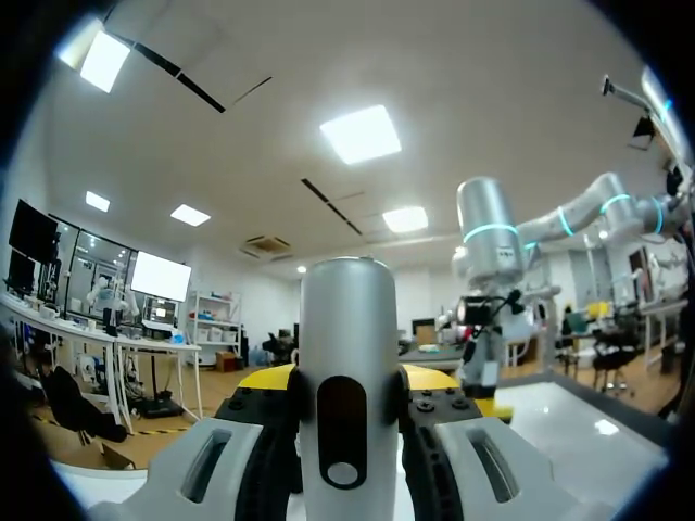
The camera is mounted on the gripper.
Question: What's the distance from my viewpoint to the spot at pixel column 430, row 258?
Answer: 479 centimeters

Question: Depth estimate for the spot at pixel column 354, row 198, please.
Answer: 295 centimeters

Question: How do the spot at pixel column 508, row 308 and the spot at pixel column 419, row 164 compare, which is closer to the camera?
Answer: The spot at pixel column 508, row 308

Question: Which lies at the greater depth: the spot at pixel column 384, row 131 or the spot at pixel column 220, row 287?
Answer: The spot at pixel column 220, row 287

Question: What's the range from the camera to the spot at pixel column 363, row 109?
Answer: 161 centimeters

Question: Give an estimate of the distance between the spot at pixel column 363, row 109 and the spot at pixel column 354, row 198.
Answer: 141 centimeters

